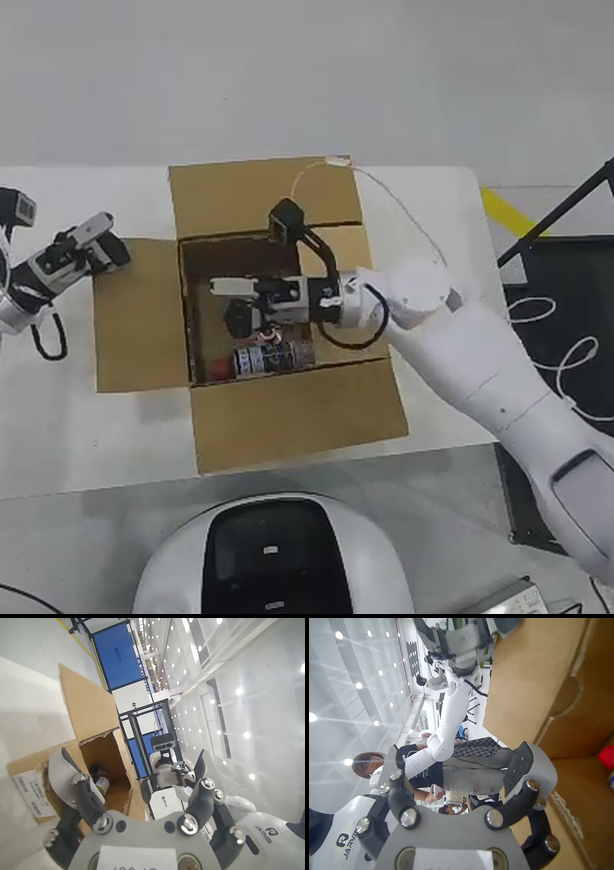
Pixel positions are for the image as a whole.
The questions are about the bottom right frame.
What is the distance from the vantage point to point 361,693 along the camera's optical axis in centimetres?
394.4

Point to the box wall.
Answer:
(523, 677)

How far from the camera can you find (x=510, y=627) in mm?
138

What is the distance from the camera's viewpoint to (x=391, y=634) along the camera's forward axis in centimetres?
464.6

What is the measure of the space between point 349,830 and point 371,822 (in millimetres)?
380

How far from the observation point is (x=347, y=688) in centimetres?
354.8

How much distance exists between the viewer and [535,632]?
0.398 feet

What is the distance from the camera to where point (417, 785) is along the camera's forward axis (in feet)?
2.278

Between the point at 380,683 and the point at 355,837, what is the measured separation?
5.823 metres

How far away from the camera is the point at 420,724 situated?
224.41 inches

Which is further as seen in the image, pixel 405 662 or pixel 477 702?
pixel 405 662

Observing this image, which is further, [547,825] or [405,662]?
[405,662]

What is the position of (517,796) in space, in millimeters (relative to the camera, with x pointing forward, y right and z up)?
(66, 36, -33)

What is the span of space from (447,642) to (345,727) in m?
5.029

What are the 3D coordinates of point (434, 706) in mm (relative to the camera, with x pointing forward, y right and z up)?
(5673, -1155, 1675)

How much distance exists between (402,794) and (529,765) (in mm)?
86

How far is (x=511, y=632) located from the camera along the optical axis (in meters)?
0.144

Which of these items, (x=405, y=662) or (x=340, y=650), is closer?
(x=340, y=650)
